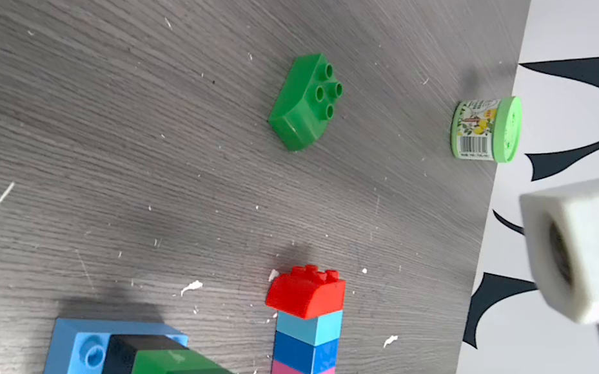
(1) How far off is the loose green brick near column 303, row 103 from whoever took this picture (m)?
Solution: 0.271 metres
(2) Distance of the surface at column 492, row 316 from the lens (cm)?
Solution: 77.5 centimetres
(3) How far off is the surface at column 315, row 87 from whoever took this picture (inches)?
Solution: 10.8 inches
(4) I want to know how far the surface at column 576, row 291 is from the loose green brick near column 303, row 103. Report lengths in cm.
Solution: 17.3 centimetres
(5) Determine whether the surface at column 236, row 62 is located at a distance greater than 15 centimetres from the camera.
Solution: yes
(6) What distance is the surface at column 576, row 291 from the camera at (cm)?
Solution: 12.8 centimetres
